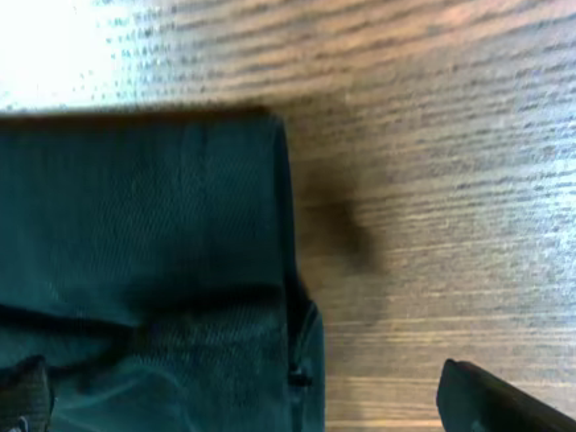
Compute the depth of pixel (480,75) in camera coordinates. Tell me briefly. The distance from the camera to pixel (480,75) is 8.7 centimeters.
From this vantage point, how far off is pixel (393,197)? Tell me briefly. Pixel (393,197) appears at a camera distance of 10.4 centimeters.
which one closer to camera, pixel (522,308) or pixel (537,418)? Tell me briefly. Of pixel (522,308) and pixel (537,418), the one in front from the camera's view is pixel (537,418).
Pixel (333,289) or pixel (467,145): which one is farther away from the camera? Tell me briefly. Looking at pixel (333,289) and pixel (467,145), the one further back is pixel (333,289).
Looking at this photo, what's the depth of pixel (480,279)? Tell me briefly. Looking through the camera, pixel (480,279) is about 11.3 centimeters away.
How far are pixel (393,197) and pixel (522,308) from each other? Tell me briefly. Pixel (522,308) lies at a distance from pixel (393,197) of about 4.8 centimeters.
